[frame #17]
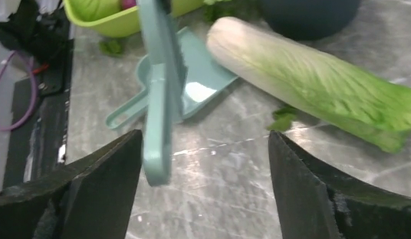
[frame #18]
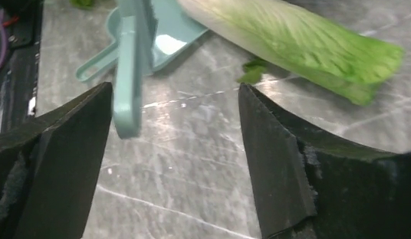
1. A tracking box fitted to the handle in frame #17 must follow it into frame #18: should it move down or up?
up
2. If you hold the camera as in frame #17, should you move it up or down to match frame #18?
down
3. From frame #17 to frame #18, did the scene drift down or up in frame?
up
